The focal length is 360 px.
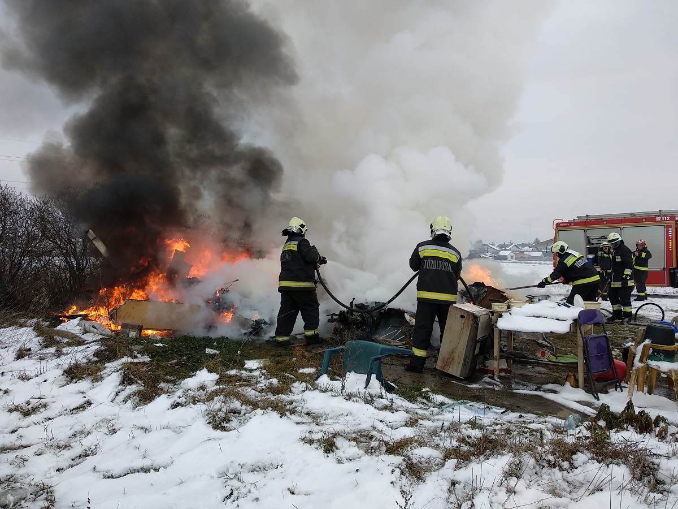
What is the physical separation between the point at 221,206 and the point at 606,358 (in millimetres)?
10559

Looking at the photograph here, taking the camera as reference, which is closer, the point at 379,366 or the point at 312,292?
the point at 379,366

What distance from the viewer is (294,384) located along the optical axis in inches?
140

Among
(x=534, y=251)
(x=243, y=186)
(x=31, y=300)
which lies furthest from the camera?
(x=534, y=251)

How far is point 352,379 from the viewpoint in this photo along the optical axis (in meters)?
3.53

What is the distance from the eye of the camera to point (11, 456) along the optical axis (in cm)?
229

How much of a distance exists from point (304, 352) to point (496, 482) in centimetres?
335

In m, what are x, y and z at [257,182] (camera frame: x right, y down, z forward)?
(-2.64, -2.31, 11.63)

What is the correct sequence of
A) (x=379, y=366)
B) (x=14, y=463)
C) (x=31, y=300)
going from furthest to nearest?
1. (x=31, y=300)
2. (x=379, y=366)
3. (x=14, y=463)

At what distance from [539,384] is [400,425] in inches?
86.3

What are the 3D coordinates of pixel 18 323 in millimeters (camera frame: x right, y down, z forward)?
(-5051, 1090, 5672)

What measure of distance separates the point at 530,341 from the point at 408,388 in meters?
3.49

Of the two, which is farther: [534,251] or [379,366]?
[534,251]

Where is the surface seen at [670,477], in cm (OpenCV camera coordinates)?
(173, 116, 188)

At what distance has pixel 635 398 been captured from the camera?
3242 mm

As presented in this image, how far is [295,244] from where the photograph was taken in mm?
5793

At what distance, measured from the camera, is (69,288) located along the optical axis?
26.5 feet

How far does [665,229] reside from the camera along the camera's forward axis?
35.1 feet

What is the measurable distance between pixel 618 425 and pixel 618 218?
1175 centimetres

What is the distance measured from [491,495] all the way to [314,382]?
205 centimetres

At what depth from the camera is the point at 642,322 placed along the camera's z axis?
7320 millimetres

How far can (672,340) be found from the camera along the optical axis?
323cm

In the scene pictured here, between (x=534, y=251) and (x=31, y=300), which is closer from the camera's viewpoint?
(x=31, y=300)
